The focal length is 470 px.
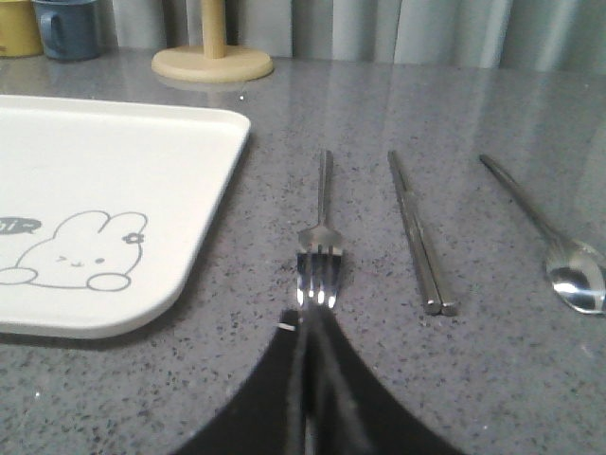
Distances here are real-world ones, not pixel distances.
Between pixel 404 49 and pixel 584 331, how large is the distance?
1.709ft

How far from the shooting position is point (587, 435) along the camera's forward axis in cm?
16.9

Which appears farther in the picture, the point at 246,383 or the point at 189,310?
the point at 189,310

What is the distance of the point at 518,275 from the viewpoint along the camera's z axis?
9.84 inches

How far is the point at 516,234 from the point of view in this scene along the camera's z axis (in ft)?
0.933

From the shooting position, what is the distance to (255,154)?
36.9 cm

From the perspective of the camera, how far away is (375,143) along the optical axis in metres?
0.401

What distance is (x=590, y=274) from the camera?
0.244 m

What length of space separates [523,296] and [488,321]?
0.103 feet

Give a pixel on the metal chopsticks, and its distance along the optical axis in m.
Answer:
(418, 233), 0.274 m

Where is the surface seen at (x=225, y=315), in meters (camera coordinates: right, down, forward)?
(-0.034, 0.045, 0.215)

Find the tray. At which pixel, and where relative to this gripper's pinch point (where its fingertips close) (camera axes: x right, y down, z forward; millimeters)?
(103, 189), offset (-132, -50, 192)

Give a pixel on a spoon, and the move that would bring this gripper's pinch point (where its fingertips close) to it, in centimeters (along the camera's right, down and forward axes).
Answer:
(549, 237), offset (14.6, -1.9, 16.5)

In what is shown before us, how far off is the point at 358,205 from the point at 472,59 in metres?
0.461

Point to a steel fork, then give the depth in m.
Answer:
[319, 223], 0.282 m

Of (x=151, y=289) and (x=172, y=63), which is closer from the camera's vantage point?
(x=151, y=289)

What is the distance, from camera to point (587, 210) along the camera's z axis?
12.34 inches

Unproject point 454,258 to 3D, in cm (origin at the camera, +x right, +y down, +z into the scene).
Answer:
(8.6, 2.3, 26.0)

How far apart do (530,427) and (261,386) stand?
0.138 metres

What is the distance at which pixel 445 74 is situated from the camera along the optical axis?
616 millimetres

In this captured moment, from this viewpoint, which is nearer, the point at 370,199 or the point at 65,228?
the point at 65,228
